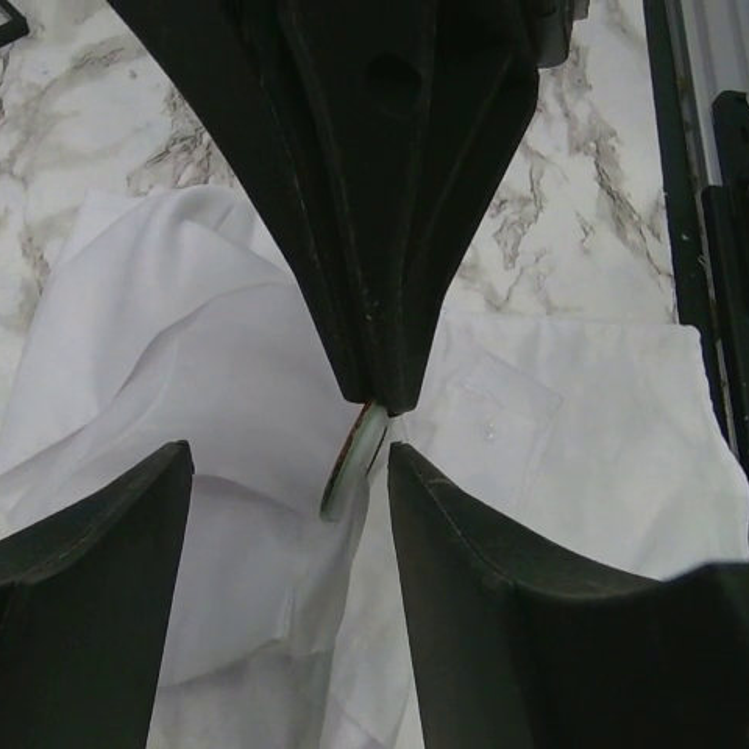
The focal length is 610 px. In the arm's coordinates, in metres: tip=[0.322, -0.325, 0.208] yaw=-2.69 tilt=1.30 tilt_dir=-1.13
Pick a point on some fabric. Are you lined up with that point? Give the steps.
Fabric: at (294, 585)
Going straight down, the gripper lands at: (285, 492)
Error right in the image ≈ 0.002 m
Error up in the image ≈ -0.028 m
Image right, in the arm's axes = (cos(yaw), sin(yaw)) = (cos(-2.69), sin(-2.69)) = (-0.900, -0.436)
Image up, in the arm's axes = (-sin(yaw), cos(yaw)) = (0.436, -0.900)
Move = error right · image right + error up · image up = 0.002 · (-0.900, -0.436) + (-0.028) · (0.436, -0.900) = (-0.014, 0.024) m
Goal = tip + move = (0.322, -0.325) + (-0.014, 0.024) = (0.308, -0.301) m
Distance to move = √((-0.014)² + 0.024²) = 0.028 m
Lined up (within 0.02 m)? 0.028 ≥ 0.02, so no
